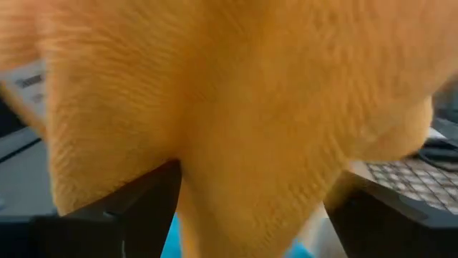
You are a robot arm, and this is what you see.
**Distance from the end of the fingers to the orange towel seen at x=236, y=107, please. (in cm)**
Right now, the orange towel seen at x=236, y=107 is 3.8 centimetres from the gripper tips.

